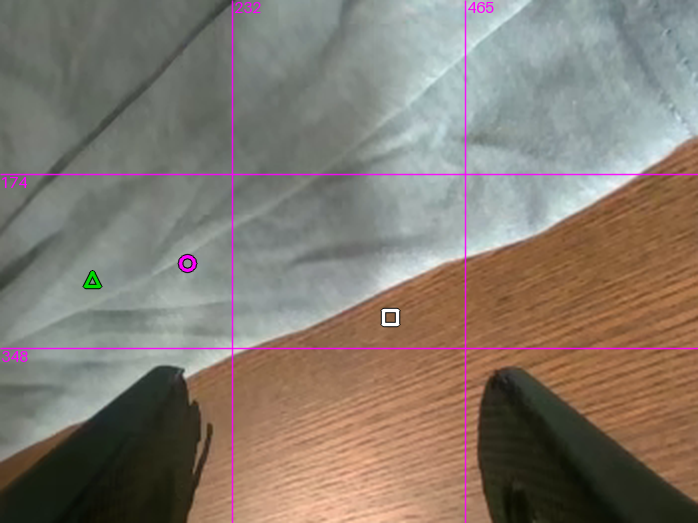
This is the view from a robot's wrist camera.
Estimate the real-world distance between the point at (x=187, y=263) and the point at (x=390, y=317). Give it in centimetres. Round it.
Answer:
The distance is about 7 centimetres.
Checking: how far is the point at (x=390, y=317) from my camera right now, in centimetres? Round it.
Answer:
Its depth is about 18 centimetres.
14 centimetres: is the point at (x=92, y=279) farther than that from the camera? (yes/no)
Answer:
Yes
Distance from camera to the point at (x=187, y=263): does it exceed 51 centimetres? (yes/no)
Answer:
No
